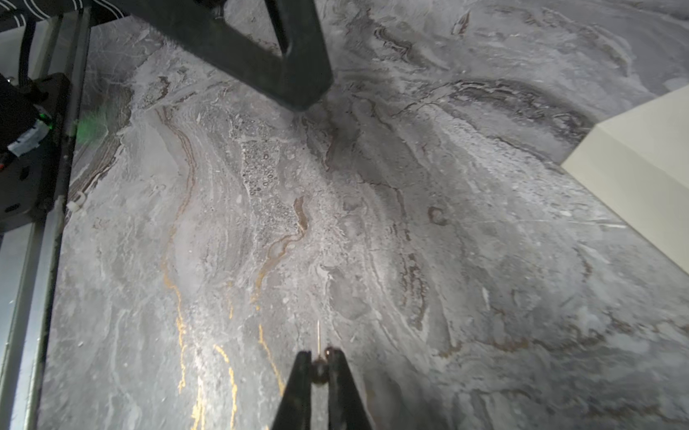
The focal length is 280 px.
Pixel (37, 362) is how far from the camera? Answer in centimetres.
14.5 centimetres
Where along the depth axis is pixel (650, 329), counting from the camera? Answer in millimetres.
154 millimetres
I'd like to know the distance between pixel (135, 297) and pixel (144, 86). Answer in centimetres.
23.0 centimetres
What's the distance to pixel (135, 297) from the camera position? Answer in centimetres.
16.4 centimetres
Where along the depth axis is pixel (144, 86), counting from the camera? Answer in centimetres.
28.2 centimetres
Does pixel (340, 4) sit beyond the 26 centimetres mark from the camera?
Yep
